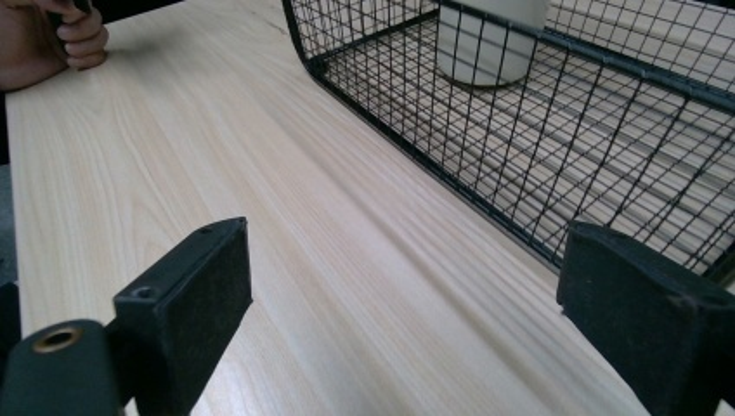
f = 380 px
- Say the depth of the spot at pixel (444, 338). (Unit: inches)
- ~6.8 in
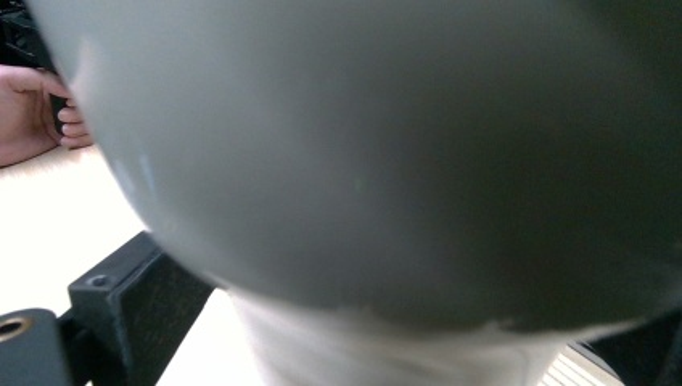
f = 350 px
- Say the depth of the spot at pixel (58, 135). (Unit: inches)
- ~13.8 in
